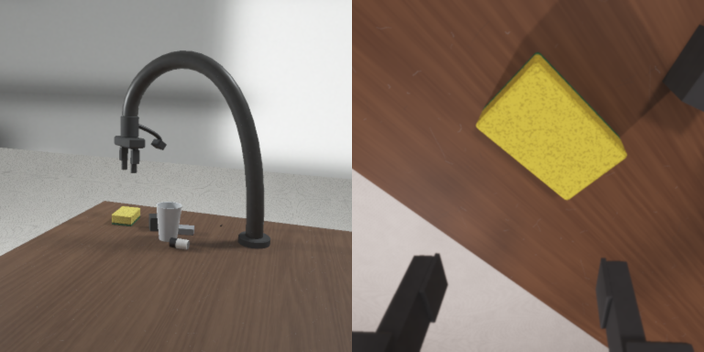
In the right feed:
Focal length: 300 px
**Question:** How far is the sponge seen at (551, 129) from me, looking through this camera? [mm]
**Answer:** 216 millimeters

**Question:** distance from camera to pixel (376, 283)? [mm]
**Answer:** 1414 millimeters

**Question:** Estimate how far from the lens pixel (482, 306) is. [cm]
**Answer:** 148 centimeters

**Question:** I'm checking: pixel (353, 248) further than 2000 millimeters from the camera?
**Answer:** no

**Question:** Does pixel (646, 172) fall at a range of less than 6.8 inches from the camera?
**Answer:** no

